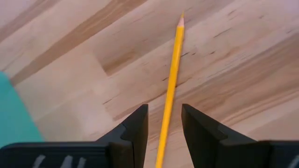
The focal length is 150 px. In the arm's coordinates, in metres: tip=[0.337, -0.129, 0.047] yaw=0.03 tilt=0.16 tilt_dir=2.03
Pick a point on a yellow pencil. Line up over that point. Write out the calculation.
Yellow pencil: pixel (172, 80)
Going straight down, the gripper lands at: (165, 91)
Error right in the picture ≈ 0.007 m
Error up in the picture ≈ 0.012 m
Picture right, in the arm's axes = (cos(yaw), sin(yaw)) = (cos(0.03), sin(0.03)) = (1.000, 0.030)
Picture up, in the arm's axes = (-sin(yaw), cos(yaw)) = (-0.030, 1.000)
Move = error right × picture right + error up × picture up = 0.007 × (1.000, 0.030) + 0.012 × (-0.030, 1.000) = (0.007, 0.012) m
Goal = tip + move = (0.337, -0.129) + (0.007, 0.012) = (0.344, -0.117) m
Distance to move = √(0.007² + 0.012²) = 0.014 m
Lined up already (within 0.02 m)? 0.014 < 0.02, so yes
